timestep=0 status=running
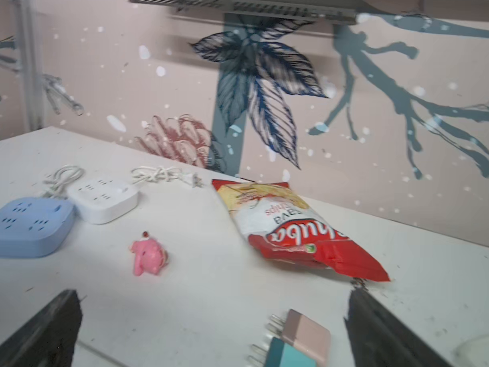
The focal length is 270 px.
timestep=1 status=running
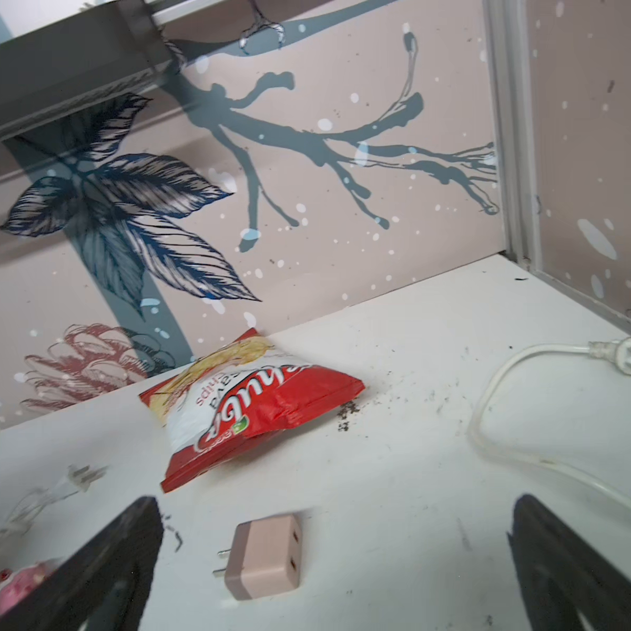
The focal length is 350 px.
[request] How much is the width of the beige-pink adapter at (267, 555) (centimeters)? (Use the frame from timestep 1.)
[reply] 5.2 cm.
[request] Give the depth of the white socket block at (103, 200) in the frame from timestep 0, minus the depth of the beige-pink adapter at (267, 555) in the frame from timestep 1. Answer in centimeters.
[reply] 20.4 cm.
